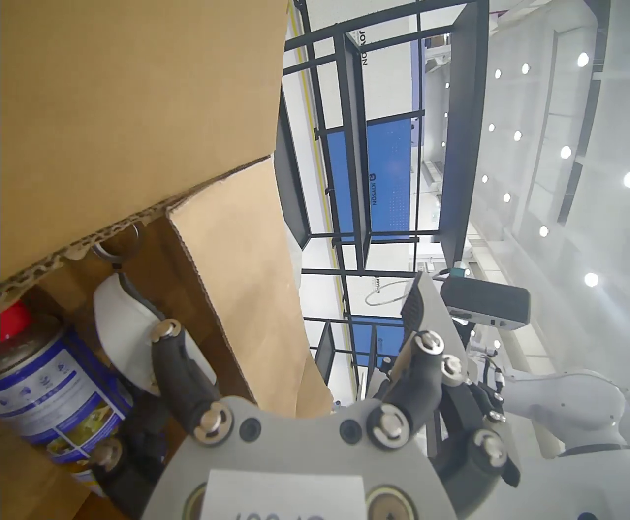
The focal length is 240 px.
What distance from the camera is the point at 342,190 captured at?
2971 millimetres

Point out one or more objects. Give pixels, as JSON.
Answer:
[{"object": "can", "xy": [45, 374]}]

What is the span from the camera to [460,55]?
25.19 inches

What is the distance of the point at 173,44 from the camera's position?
0.231 ft

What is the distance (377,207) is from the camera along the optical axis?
2.949m

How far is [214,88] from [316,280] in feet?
9.155

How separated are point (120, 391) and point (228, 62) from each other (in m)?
0.222

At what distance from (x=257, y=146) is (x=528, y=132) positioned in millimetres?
5890

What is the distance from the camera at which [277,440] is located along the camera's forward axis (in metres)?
0.054

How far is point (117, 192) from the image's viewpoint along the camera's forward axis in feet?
0.226

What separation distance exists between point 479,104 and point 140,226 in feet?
2.649

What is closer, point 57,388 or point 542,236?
point 57,388

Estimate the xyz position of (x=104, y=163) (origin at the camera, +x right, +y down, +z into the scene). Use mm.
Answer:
(-55, -28, 62)

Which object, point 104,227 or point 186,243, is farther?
point 186,243

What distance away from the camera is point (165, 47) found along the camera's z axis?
0.223 feet

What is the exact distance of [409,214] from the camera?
9.481 ft

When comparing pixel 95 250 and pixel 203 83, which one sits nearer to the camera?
pixel 203 83

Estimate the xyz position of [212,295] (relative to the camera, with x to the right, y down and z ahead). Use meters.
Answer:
(-0.045, 0.016, 0.118)
